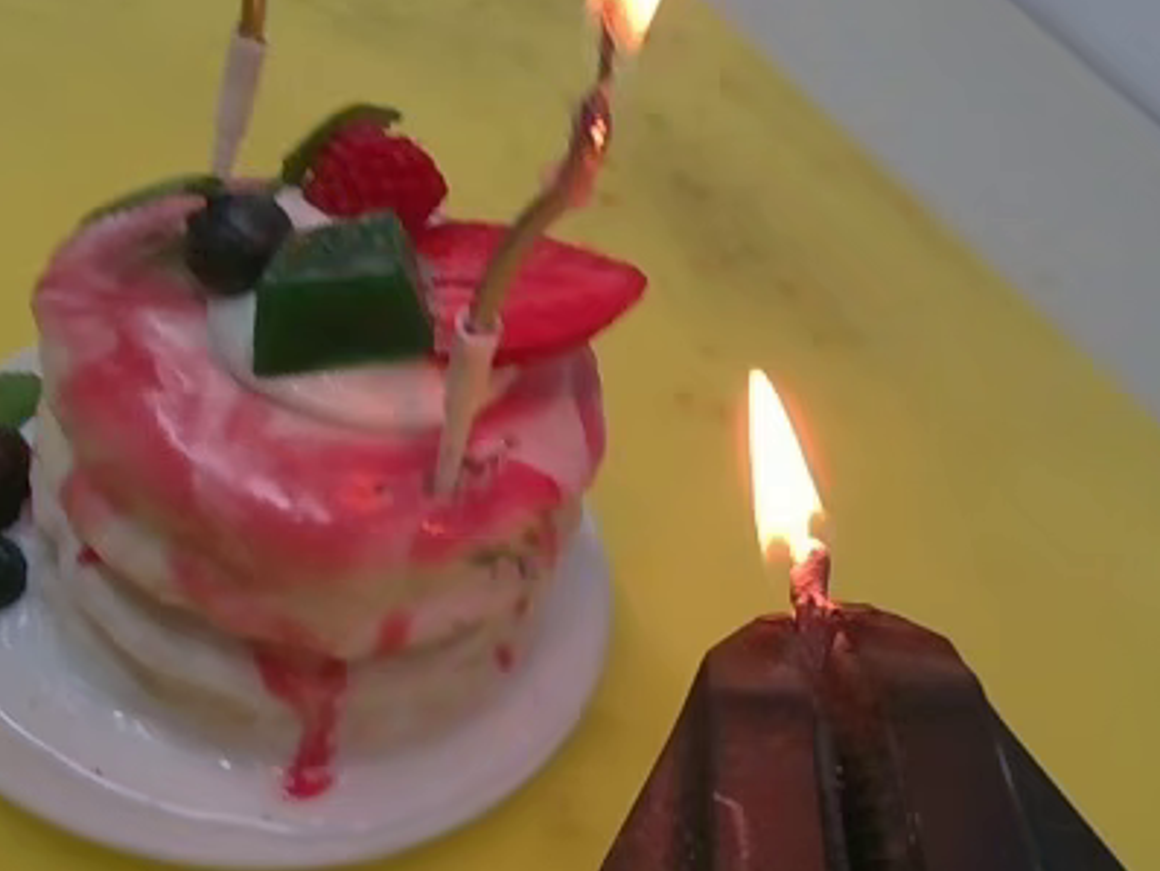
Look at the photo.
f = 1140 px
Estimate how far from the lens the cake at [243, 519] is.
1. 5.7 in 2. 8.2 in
1
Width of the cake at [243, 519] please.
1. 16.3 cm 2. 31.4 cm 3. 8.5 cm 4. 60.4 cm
3
